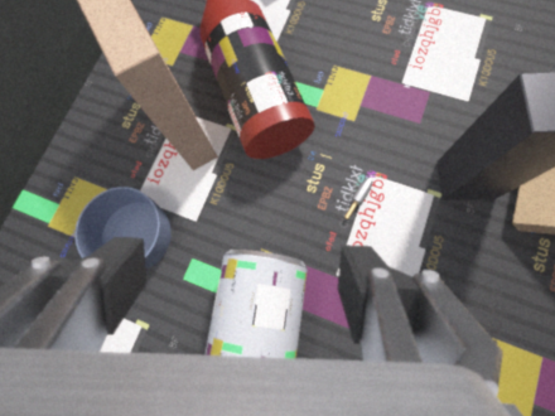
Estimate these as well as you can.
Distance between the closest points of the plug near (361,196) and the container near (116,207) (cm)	15.5
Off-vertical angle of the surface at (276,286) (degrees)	65
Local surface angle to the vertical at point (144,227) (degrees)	90
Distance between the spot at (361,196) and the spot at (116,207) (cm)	22.3
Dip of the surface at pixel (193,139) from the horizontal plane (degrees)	90
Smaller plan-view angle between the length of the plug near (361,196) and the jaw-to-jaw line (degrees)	58
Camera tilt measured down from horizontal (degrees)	75
